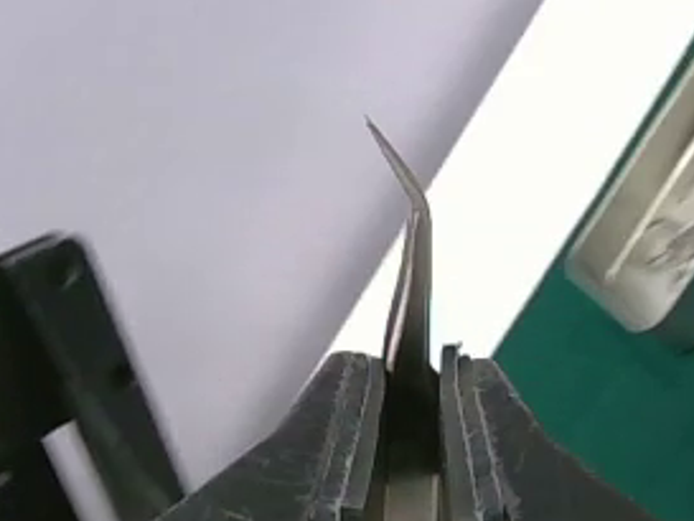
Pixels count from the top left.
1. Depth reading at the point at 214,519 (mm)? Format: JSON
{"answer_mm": 83}
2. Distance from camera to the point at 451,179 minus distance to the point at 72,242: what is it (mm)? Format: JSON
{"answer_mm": 463}
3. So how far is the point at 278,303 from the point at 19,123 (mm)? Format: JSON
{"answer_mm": 241}
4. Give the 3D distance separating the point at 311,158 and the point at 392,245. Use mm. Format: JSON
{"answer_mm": 103}
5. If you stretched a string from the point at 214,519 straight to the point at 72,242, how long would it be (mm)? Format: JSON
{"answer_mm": 201}
